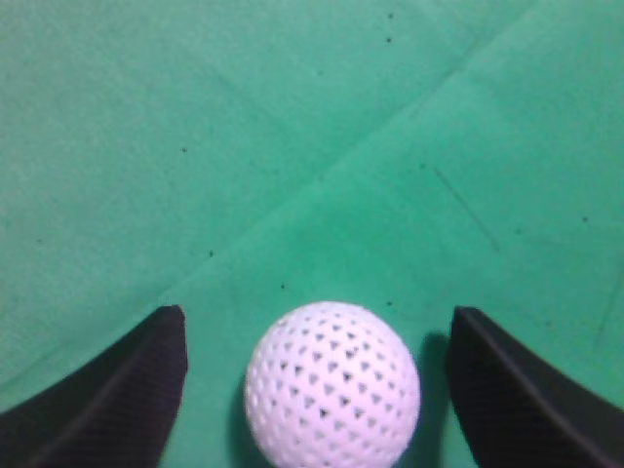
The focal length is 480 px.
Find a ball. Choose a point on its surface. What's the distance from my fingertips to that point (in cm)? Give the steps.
Where the fingertips would meet: pixel (321, 343), depth ≈ 12.0 cm
Ball: pixel (331, 382), depth ≈ 9.5 cm
Ahead = object depth − fingertip depth = 9.5 − 12.0 = -2.5 cm
Right of the fingertips ≈ 0.1 cm
Down from the fingertips ≈ 0.1 cm
Distance = √(ahead² + right² + down²) = √((-2.5)² + 0.1² + 0.1²) = 2.5 cm
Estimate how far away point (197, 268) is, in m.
0.129
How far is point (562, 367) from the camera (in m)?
0.142
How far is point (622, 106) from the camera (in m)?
0.138
